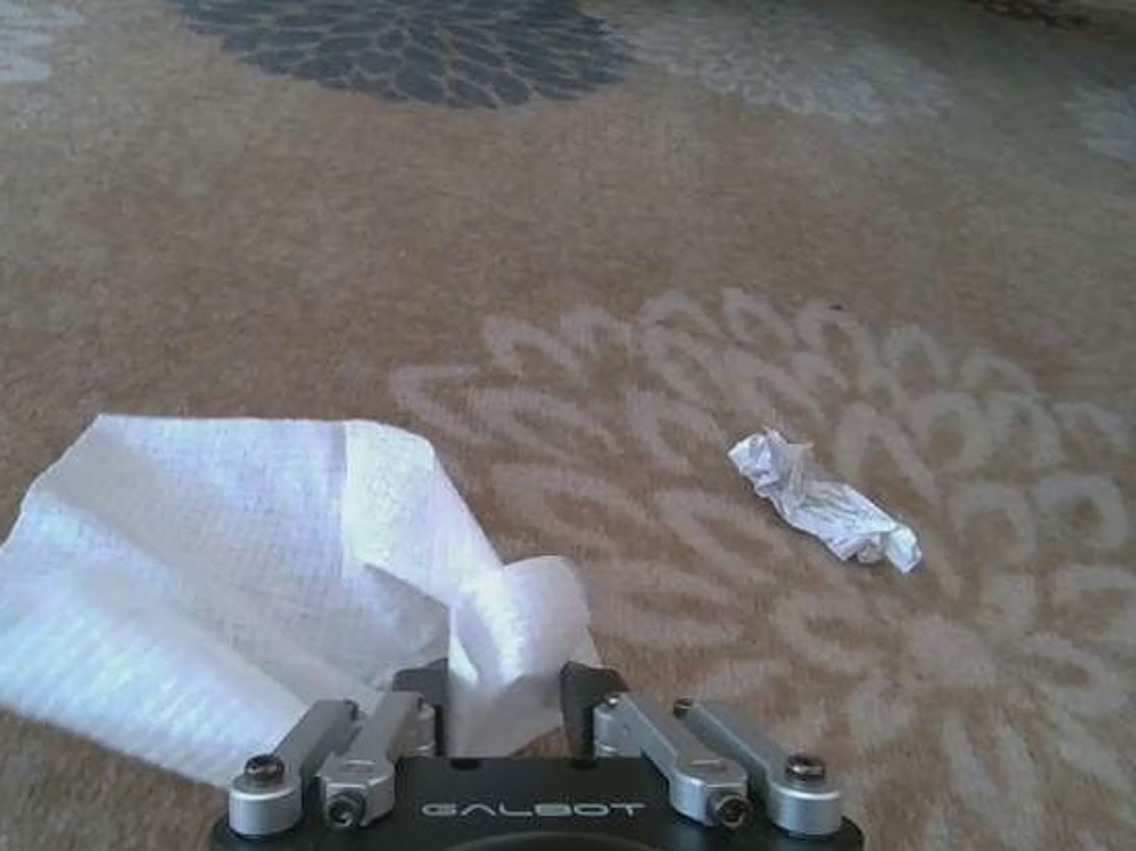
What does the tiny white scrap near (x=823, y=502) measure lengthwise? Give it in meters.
0.077 meters
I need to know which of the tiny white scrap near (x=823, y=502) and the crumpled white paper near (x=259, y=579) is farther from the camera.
The tiny white scrap
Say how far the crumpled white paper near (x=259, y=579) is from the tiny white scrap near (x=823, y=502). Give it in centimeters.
20.6 centimeters
